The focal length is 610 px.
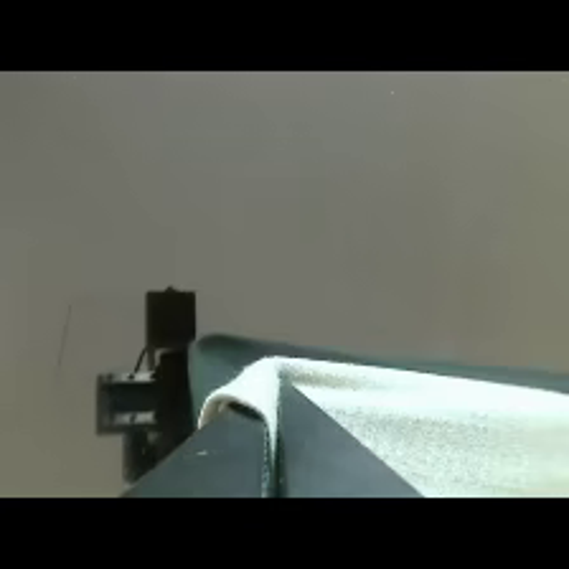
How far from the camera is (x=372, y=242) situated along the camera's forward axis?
29.1 cm

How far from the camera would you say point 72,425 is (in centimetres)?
26.9

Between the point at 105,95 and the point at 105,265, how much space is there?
0.08 meters

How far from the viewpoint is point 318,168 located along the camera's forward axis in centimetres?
29.0

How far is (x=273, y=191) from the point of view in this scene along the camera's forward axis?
0.29m

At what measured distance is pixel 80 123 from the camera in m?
0.28

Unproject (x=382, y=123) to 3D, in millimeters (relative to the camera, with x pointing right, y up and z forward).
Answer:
(56, 84, 295)

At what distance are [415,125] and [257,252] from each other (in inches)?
3.94

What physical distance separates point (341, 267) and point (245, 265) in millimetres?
46

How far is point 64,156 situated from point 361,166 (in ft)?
0.45

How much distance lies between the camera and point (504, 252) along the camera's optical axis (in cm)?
30.0

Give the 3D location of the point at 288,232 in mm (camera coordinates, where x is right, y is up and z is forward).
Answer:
(10, 30, 286)

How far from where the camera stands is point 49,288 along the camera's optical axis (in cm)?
27.1

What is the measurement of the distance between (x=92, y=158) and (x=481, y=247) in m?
0.19

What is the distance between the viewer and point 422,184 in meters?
0.30

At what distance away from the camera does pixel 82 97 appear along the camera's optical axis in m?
0.28

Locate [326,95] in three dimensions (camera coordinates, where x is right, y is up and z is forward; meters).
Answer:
(0.029, 0.096, 0.293)

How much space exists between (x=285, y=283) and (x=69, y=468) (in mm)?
127
